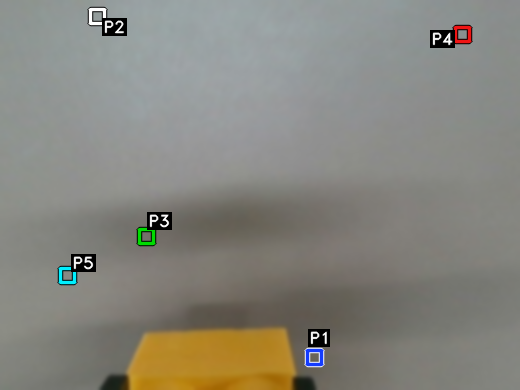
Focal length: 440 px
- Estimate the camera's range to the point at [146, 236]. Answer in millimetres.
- Approximately 249 mm.
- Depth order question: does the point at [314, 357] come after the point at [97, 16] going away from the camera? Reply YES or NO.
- YES.
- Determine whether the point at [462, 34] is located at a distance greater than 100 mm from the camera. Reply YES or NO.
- YES.
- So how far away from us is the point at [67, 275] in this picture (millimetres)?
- Approximately 249 mm.
